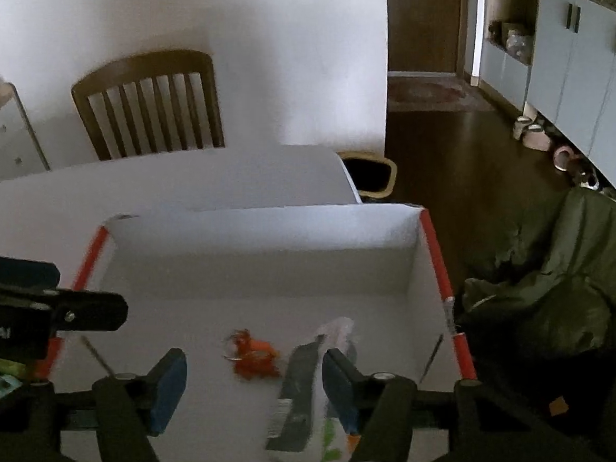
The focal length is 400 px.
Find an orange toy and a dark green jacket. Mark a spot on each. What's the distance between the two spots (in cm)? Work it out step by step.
Orange toy: at (253, 360), depth ≈ 31.8 cm
Dark green jacket: at (565, 302), depth ≈ 42.1 cm
Difference in the image plane ≈ 43.2 cm
Depth difference = 42.1 − 31.8 = 10.3 cm
Total distance = √(difference in the image plane² + depth difference²) = √(43.2² + 10.3²) = 44.4 cm
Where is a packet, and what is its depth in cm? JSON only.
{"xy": [298, 402], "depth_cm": 27.3}
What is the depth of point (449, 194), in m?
1.597
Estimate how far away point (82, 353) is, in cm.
27.6
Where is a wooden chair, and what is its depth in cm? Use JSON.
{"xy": [154, 106], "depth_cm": 112.7}
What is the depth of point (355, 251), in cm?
32.7
